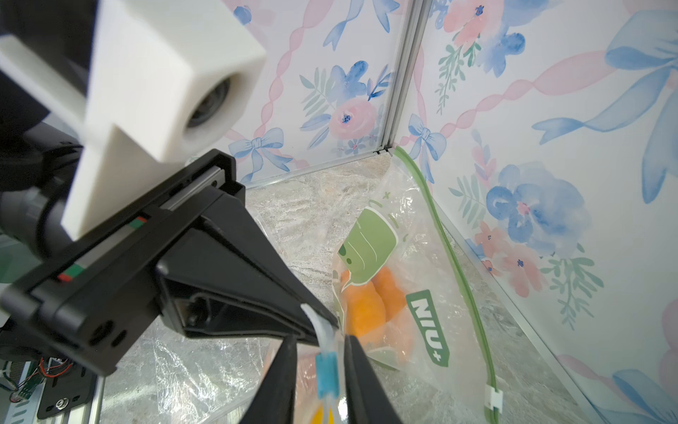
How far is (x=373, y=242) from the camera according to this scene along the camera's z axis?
0.32 meters

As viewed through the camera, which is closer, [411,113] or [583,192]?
[583,192]

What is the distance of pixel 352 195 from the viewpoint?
24.10 inches

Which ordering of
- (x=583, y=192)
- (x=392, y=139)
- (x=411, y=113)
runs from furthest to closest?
(x=392, y=139) → (x=411, y=113) → (x=583, y=192)

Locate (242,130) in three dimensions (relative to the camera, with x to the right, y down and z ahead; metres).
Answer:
(-0.198, -0.185, 0.578)

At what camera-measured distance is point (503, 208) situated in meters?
0.45

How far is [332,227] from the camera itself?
558 millimetres

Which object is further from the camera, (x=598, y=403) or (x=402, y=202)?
(x=598, y=403)

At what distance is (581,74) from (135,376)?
30.45 inches

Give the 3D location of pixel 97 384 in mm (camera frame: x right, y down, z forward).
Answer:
(-369, 262, 386)

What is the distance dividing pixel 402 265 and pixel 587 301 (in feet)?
1.09

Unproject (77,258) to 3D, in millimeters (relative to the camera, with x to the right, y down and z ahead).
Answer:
(-84, 15, 81)

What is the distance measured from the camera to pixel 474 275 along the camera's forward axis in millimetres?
492

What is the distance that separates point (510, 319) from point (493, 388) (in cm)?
33.9

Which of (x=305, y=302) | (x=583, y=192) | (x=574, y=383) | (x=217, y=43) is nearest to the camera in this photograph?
(x=217, y=43)

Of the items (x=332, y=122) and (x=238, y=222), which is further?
(x=332, y=122)

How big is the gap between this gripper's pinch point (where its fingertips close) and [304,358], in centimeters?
33.7

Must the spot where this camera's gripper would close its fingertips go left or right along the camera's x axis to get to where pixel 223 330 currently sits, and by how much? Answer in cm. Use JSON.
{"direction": "left", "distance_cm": 5.3}

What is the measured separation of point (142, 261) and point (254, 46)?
0.08 meters

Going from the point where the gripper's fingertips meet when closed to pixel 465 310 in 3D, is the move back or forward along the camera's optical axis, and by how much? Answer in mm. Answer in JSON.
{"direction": "forward", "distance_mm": 123}

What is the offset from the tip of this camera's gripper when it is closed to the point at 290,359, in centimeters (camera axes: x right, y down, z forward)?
(-1.1, -0.7, -1.9)

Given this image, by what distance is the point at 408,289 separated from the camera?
258 mm

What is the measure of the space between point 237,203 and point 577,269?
50.4cm

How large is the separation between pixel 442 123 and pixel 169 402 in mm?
712

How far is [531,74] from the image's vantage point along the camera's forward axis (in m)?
0.35

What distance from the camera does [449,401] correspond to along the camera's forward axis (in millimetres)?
376

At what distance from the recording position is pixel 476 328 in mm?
206
